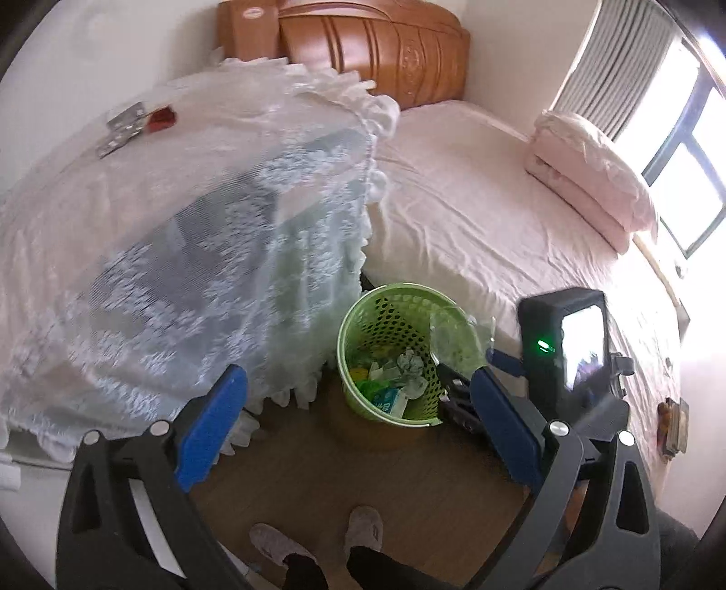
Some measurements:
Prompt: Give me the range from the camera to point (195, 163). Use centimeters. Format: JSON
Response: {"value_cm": 21.9}

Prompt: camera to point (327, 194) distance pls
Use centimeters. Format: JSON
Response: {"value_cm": 31.6}

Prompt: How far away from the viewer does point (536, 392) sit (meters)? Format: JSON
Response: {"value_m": 0.127}

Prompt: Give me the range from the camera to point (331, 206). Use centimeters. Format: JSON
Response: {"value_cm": 33.9}

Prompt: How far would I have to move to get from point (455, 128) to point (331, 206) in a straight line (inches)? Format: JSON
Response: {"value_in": 42.2}

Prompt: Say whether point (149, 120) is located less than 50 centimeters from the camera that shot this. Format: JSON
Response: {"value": true}

